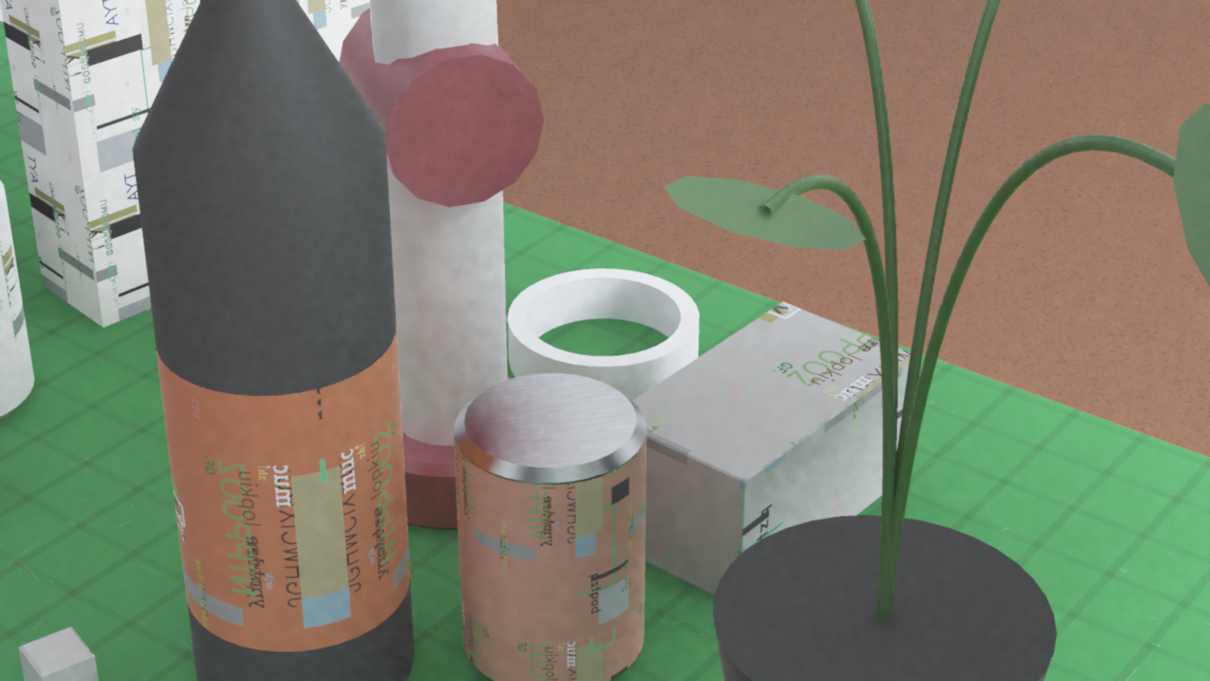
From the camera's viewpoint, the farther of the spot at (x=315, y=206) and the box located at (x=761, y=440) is the box located at (x=761, y=440).
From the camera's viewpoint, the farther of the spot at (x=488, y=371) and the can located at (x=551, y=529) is the spot at (x=488, y=371).
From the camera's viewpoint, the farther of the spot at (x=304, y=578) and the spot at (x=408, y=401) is the spot at (x=408, y=401).
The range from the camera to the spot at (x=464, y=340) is 0.938m.
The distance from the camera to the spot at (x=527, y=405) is 0.854m.
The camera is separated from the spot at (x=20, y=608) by 0.922m.
